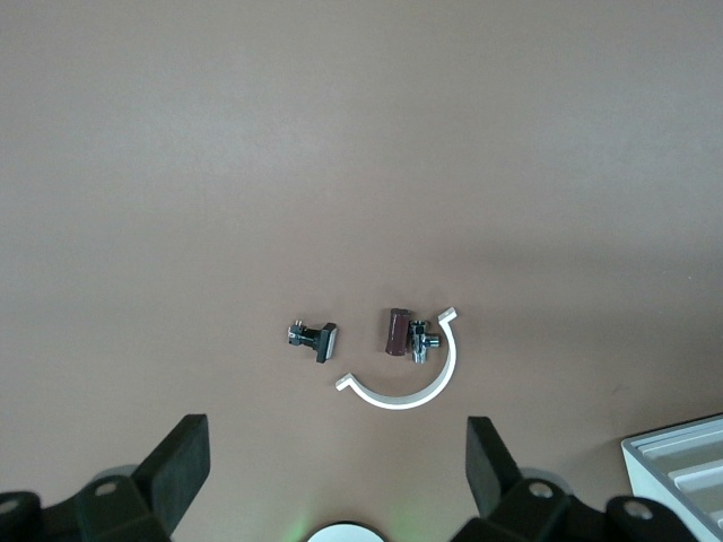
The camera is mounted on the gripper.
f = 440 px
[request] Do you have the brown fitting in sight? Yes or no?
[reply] yes
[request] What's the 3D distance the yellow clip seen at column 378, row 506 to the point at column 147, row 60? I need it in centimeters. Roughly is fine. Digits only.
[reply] no yellow clip visible
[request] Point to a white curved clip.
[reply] column 438, row 384
